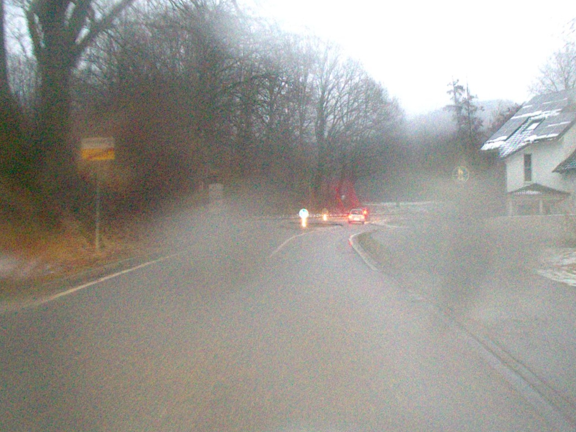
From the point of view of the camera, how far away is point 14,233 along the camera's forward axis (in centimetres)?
1718

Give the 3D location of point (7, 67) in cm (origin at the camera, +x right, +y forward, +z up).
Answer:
(-645, 1860, 327)

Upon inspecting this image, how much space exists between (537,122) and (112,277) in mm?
52792

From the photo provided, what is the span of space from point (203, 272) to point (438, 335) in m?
9.94

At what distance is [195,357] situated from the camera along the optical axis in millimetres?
8149

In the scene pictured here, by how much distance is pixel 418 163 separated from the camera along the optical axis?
29.3 m

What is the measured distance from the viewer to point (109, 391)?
6620 millimetres

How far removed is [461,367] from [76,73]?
1315 cm

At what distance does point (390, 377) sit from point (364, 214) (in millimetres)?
71443

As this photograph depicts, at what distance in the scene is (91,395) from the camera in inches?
261

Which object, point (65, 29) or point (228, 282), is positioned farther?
point (65, 29)

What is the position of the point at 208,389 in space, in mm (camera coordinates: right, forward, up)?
(-710, 7186, -1477)

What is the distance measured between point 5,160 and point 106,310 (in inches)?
309

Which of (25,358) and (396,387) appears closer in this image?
(396,387)

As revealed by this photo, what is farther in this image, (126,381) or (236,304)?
(236,304)

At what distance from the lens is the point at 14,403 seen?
6.30 meters

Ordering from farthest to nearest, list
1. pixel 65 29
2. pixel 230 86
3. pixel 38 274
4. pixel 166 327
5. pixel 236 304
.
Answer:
pixel 230 86 → pixel 65 29 → pixel 38 274 → pixel 236 304 → pixel 166 327

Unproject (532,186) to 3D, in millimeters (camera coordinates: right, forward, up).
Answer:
(18566, 59840, 2122)

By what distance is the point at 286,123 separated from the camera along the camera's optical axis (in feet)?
195

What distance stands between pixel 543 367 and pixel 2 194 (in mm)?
13072

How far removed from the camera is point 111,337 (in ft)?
30.3

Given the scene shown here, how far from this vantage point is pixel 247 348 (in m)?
8.68

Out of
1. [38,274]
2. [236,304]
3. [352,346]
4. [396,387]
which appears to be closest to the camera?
[396,387]
